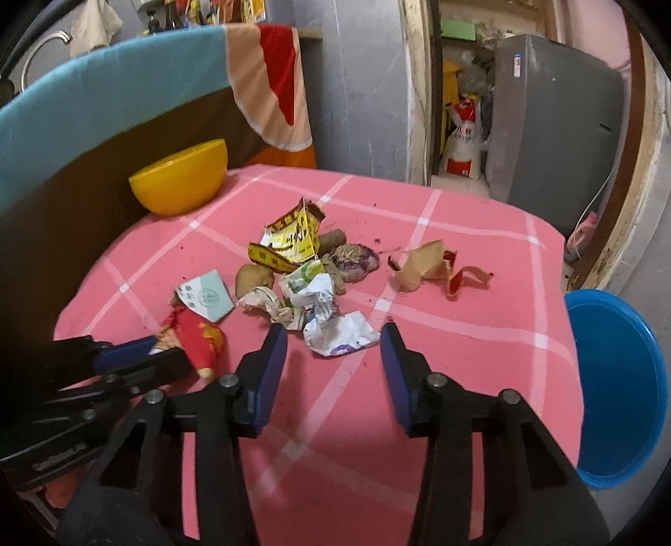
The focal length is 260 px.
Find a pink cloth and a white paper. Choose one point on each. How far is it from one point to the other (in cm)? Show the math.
Pink cloth: at (334, 473), depth ~ 8.7 cm
White paper: at (343, 334), depth ~ 13.8 cm
Offset in the image plane ~ 5.4 cm
Depth offset = 13.8 - 8.7 = 5.1 cm
Total distance = sqrt(offset in the image plane**2 + depth offset**2) = sqrt(5.4**2 + 5.1**2) = 7.4 cm
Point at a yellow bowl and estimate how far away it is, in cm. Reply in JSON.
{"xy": [180, 182], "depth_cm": 23.4}
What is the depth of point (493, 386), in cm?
10.2
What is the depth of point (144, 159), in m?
0.261
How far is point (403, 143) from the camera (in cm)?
57.9
